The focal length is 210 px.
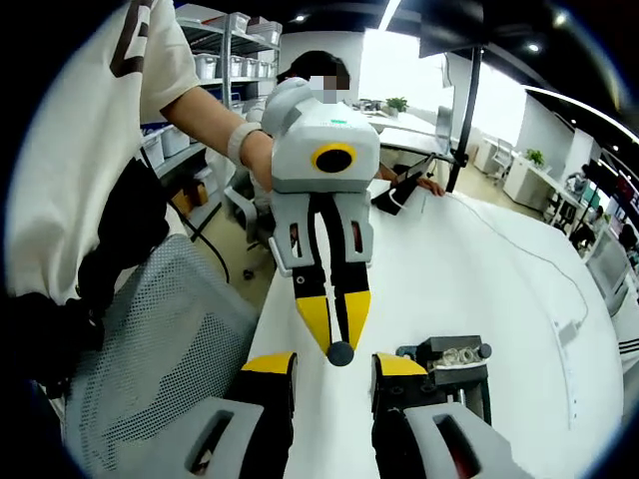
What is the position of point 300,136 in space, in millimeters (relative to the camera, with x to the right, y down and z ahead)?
(-16, -65, 104)

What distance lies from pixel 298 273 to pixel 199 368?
0.601 feet

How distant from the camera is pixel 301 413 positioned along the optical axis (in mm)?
183

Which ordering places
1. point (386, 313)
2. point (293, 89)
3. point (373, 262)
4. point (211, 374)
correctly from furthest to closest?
point (373, 262) → point (386, 313) → point (211, 374) → point (293, 89)

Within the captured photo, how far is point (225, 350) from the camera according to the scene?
232 millimetres

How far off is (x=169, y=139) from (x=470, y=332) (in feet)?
5.467

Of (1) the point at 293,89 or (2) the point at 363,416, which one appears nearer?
(1) the point at 293,89

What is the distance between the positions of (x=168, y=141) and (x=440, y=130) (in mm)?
1545

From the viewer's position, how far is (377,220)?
1.464ft

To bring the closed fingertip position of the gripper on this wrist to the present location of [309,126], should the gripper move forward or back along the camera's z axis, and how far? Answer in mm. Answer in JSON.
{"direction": "back", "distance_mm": 24}

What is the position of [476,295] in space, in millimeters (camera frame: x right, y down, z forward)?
(262, 75, 305)

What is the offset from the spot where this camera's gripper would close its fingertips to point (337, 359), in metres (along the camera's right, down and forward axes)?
(0.002, 0.011, 0.006)

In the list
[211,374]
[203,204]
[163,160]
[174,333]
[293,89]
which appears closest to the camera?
[293,89]

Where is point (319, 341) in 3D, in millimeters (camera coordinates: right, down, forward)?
(-7, 62, 139)

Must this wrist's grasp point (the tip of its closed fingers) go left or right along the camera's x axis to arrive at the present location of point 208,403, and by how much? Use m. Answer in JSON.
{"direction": "left", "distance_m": 0.046}

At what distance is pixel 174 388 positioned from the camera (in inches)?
5.75

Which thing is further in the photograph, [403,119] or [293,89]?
[403,119]

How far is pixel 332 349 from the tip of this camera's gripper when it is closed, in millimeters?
8

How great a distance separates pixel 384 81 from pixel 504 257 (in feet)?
13.829

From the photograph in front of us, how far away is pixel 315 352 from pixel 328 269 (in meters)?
0.139

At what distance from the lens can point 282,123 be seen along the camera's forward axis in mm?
117

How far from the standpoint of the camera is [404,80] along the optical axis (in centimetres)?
282.5

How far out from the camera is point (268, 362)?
0.090 metres

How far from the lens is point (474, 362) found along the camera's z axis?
6.97 inches

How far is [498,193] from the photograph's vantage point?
9.214 ft

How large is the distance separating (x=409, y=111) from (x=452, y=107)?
12.080ft
